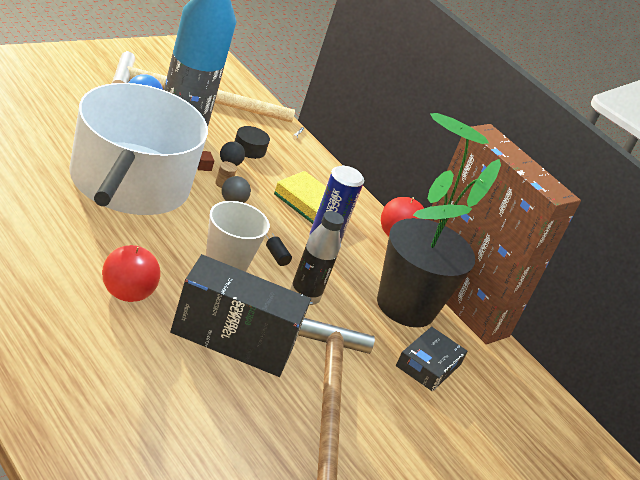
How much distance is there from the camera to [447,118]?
58.71 inches

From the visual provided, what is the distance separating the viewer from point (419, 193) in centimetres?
231.9

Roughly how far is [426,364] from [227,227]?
36.1 centimetres

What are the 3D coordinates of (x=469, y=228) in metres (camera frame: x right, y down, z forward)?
(0.227, -0.017, 1.685)

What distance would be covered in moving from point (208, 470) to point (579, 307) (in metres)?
0.935

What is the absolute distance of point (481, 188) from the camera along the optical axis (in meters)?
1.529

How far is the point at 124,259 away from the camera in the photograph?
1.502 m

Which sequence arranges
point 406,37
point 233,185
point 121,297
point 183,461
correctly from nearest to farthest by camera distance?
point 183,461, point 121,297, point 233,185, point 406,37

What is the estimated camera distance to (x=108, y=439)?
52.63 inches

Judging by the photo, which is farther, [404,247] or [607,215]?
[607,215]

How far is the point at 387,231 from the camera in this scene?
5.996ft

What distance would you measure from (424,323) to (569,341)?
1.619 feet

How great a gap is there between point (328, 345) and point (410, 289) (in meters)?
0.157

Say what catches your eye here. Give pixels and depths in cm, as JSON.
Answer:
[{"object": "plug", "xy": [278, 250], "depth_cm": 170.2}, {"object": "ball", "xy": [236, 189], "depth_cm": 176.9}]

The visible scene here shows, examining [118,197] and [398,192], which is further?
[398,192]

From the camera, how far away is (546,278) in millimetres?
2085

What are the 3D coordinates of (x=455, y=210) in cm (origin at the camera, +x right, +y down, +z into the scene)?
(18.8, -4.1, 153.5)

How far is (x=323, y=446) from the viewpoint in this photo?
1401 mm
